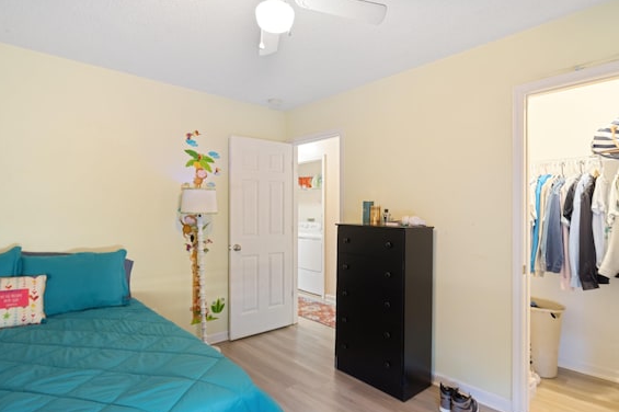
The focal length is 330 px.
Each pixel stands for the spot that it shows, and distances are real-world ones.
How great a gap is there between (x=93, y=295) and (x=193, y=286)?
3.38 ft

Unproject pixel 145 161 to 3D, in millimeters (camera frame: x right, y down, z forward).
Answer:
(-1477, -399, 3001)

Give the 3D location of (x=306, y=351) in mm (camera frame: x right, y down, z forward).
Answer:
(-31, 1382, 3173)

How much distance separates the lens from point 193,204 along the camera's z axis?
9.52 feet

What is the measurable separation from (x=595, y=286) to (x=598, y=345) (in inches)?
24.2

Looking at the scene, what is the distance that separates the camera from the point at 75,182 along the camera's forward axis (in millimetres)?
2662

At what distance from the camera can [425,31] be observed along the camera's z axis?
7.07 ft

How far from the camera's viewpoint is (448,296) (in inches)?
99.2

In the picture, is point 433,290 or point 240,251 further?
point 240,251

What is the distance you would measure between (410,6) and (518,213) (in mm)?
1439

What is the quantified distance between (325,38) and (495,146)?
1.37 meters

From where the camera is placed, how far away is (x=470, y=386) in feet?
7.81

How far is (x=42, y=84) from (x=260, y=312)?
2778mm

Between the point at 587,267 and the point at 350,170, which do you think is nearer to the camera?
the point at 587,267

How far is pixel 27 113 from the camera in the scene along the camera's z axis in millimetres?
2472

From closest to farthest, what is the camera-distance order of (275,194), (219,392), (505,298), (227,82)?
(219,392) → (505,298) → (227,82) → (275,194)

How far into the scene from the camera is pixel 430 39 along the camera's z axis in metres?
2.26

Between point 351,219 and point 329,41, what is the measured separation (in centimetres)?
162

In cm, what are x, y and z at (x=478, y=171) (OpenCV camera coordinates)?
(120, -25, 235)

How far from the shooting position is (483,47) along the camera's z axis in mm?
2322

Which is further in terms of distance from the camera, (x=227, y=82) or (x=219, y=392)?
(x=227, y=82)

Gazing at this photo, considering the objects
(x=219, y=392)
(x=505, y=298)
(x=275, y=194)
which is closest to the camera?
(x=219, y=392)

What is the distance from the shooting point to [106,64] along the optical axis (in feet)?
8.86
